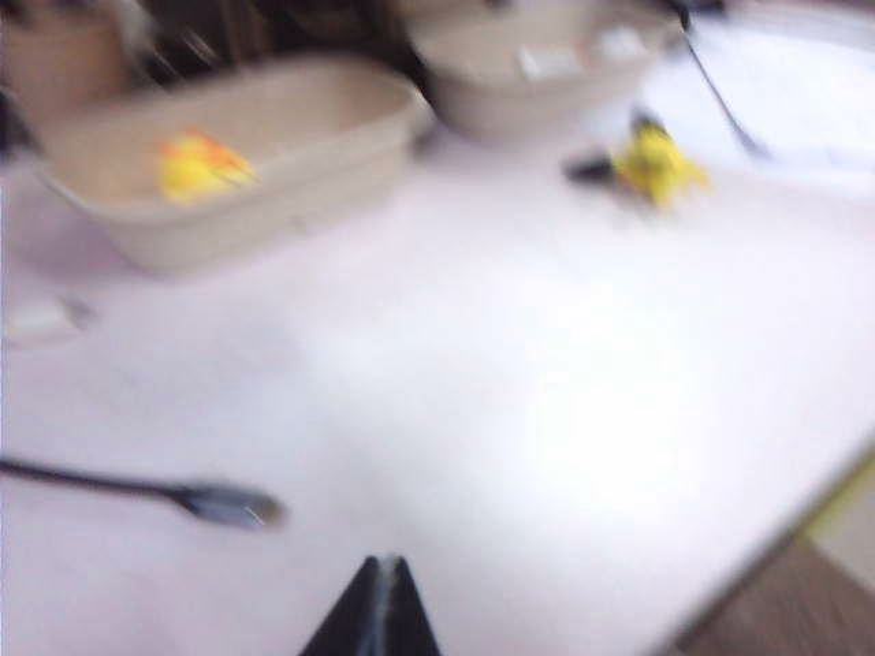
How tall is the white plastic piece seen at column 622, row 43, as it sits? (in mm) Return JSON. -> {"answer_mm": 46}
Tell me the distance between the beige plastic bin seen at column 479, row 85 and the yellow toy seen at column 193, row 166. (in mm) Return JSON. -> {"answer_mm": 167}
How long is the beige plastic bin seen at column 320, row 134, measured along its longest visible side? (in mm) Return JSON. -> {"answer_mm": 173}
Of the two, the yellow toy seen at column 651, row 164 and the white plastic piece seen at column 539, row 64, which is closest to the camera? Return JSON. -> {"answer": "yellow toy"}
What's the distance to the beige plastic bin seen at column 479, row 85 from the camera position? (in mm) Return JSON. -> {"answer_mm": 364}
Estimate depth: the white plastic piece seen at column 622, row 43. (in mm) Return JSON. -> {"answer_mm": 437}
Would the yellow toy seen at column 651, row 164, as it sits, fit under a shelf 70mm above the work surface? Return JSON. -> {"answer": true}
